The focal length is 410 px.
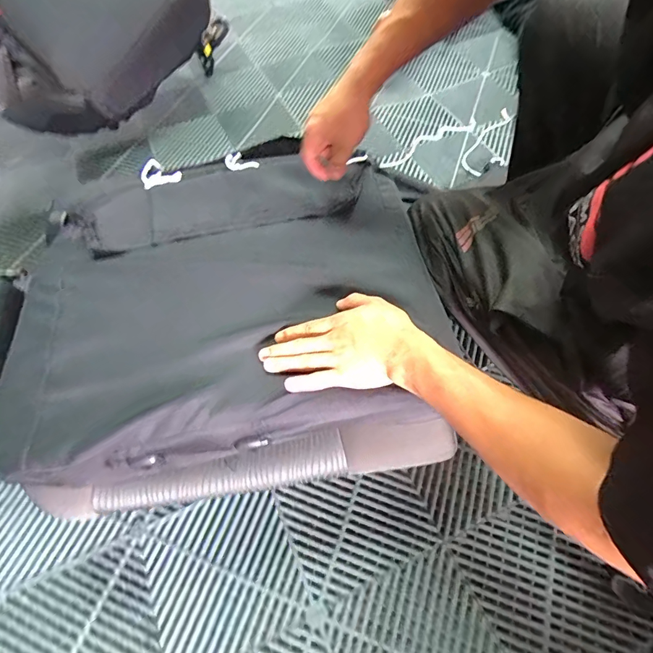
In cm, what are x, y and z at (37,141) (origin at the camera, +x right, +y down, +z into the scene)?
(-70.0, -44.9, 97.4)

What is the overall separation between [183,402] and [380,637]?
395 millimetres

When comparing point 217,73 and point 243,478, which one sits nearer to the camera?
point 243,478

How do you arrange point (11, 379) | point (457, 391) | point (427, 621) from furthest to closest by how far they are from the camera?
point (427, 621), point (11, 379), point (457, 391)

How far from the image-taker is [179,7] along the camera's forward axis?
3.024 feet

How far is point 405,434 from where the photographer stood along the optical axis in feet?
1.761

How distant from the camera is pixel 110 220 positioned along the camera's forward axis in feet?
1.897

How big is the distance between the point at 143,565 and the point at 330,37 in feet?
4.871

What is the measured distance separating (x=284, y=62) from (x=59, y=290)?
1.051 meters

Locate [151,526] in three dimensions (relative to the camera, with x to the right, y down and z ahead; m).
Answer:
(-0.257, 0.293, 0.606)

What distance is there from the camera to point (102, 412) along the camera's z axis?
0.441 m

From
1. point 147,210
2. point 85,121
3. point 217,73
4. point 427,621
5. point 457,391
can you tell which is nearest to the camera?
point 457,391

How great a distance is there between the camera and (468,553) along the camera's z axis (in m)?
0.576

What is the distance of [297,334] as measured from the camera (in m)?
0.478

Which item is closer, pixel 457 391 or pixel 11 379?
pixel 457 391

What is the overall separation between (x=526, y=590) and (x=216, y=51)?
1.463 meters

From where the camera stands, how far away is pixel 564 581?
1.803 ft

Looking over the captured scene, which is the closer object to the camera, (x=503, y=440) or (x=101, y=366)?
(x=503, y=440)

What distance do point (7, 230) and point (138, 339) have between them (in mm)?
688

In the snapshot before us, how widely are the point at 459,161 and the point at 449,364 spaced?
2.507ft

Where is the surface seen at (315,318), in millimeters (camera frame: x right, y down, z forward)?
(-14, -10, 496)

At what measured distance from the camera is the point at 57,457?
1.385ft

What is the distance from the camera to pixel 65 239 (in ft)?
1.938
